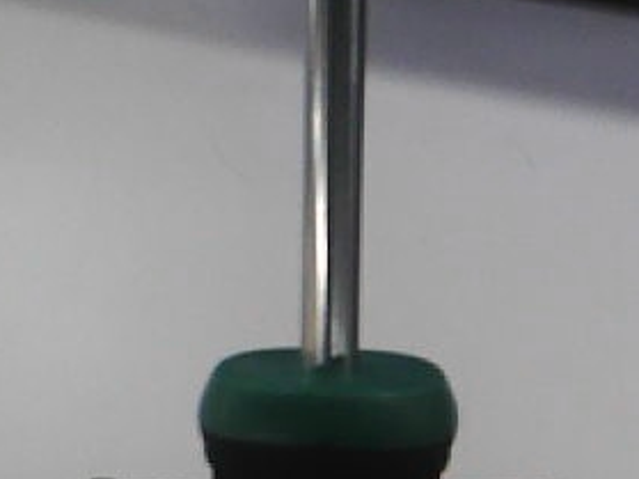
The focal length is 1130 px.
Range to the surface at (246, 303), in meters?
0.476 meters

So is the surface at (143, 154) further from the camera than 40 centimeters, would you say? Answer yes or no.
yes

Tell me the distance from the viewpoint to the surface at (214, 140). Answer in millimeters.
525 millimeters

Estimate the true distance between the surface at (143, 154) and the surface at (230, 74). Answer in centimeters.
6.1 centimeters

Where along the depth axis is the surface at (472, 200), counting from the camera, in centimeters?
49.9 centimeters

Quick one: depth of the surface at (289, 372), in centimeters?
11.2 centimeters

